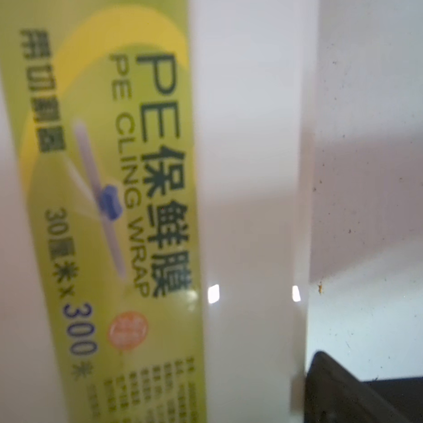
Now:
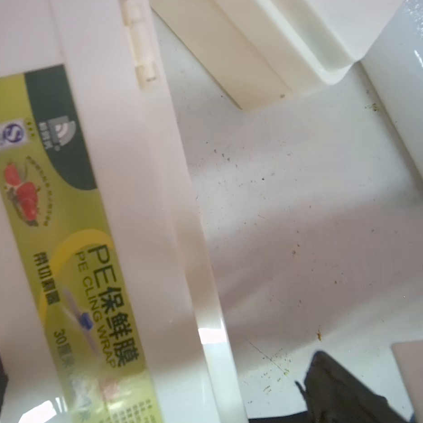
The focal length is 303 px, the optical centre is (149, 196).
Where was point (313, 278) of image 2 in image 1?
[328, 223]
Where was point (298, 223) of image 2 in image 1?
[326, 154]
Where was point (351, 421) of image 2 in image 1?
on the gripper
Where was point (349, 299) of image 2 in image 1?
[358, 252]
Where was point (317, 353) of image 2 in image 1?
on the gripper
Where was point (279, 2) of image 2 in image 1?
out of view
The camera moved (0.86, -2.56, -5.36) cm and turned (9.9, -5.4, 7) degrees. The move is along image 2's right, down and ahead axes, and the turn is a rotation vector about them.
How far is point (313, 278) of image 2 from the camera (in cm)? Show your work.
Match in image 1: (328, 223)
Lens distortion: small, but non-square pixels can throw off triangulation
Estimated depth ≈ 22.8 cm
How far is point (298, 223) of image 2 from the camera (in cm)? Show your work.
Match in image 1: (326, 154)
Lens distortion: small
Corrected for the turn = (326, 154) rotated by (-9.9, 5.4, -7) degrees = (360, 182)
Shift in x = 360 - 298 = 62 px
Pixels from centre = 360 - 149 = 211 px
Depth = (focal length * move right - pixels from centre * move ahead) / shift = (303 * 0.86 - 211 * (-5.36)) / 62 = (260.58 - (-1130.96)) / 62 = 1391.54 / 62 = 22.4 cm
